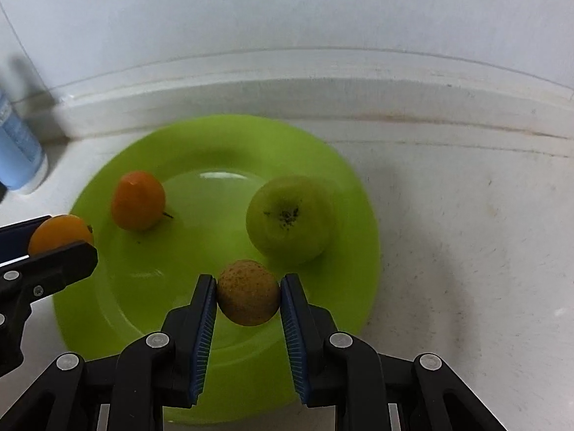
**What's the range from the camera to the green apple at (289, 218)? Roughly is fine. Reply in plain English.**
Approximately 0.15 meters.

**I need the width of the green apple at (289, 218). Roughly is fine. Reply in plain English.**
I'd estimate 0.05 meters.

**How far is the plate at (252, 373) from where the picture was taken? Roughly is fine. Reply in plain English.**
The camera is 0.14 meters from the plate at (252, 373).

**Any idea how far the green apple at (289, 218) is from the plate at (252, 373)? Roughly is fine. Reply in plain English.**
I'd say 0.08 meters.

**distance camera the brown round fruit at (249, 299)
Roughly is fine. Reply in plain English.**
It's 0.11 meters away.

